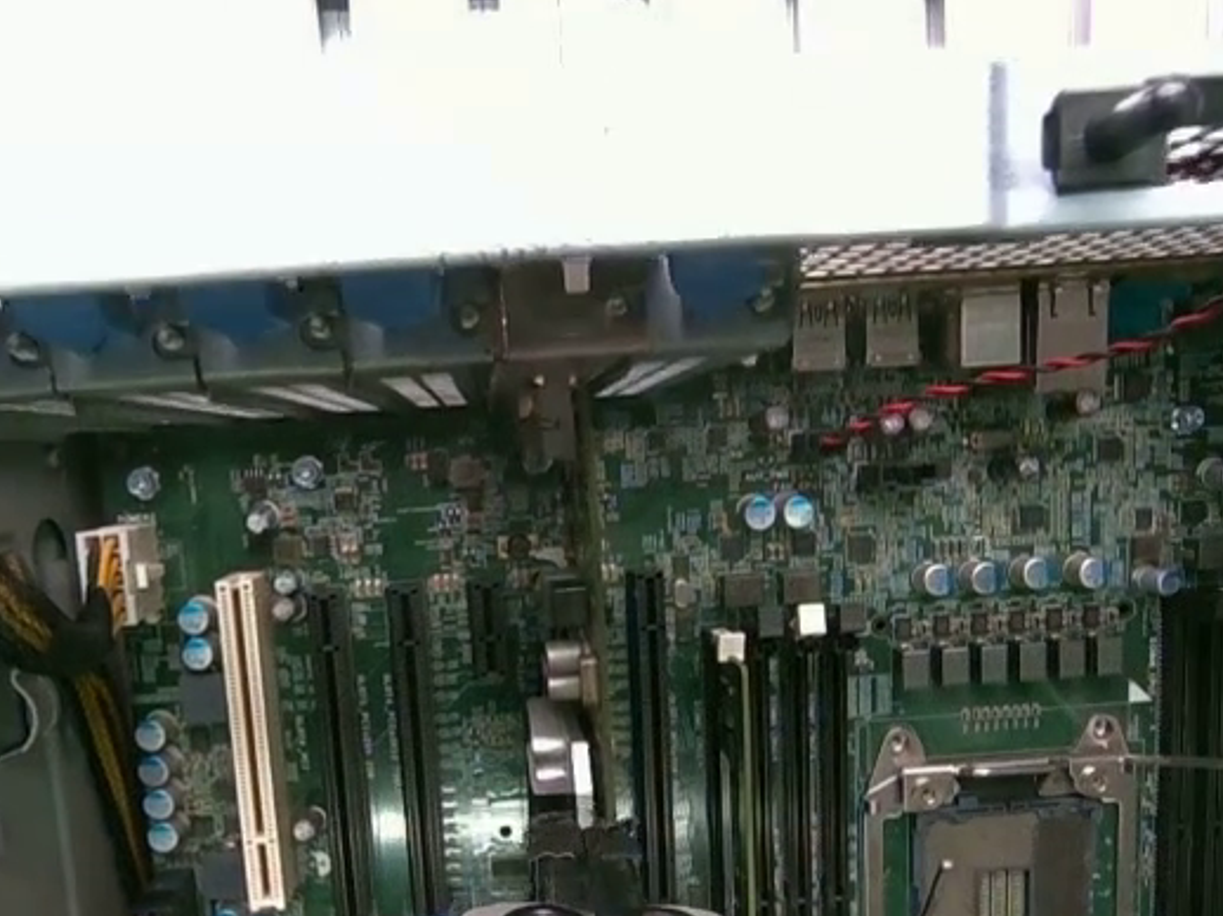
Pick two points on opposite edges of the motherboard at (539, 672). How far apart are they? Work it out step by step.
Real span: about 27.6 cm
Edges: (132, 683), (1173, 655)
Apparent span = sqrt((1173 - 132)^2 + (683 - 655)^2) = 1041 px
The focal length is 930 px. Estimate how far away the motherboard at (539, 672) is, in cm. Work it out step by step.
Depth = focal length * real span / apparent span = 930 * 27.6 / 1041 = 24.7 cm
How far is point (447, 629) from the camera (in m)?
0.241
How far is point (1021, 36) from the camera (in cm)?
24.6
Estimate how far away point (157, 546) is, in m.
0.233
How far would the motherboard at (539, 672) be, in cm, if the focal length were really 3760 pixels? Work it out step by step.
Depth = focal length * real span / apparent span = 3760 * 27.6 / 1041 = 99.7 cm
